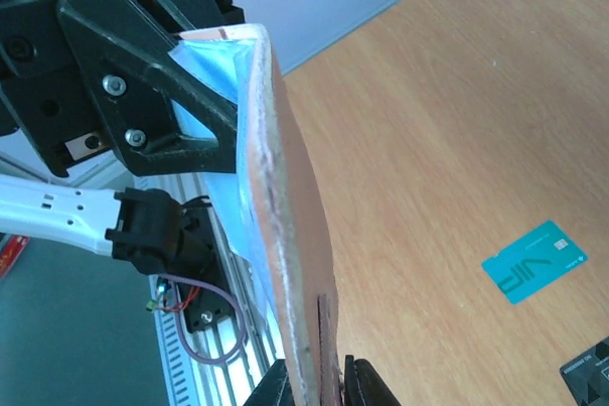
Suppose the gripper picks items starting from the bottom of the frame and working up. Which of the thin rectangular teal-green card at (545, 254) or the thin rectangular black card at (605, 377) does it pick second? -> The thin rectangular teal-green card
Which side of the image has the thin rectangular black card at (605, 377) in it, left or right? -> Right
